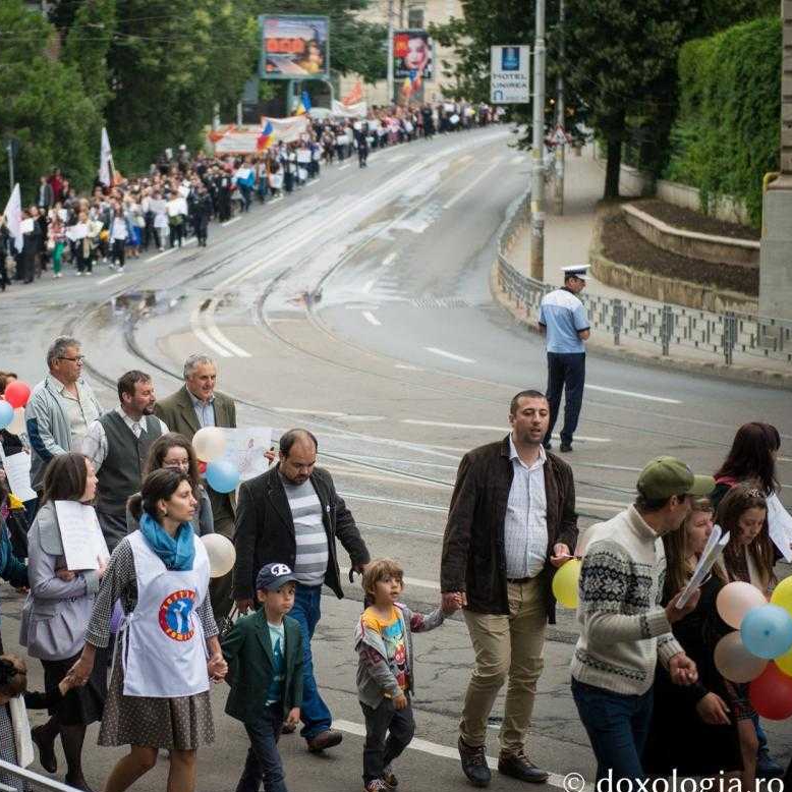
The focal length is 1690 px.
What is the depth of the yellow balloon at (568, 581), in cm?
787.1
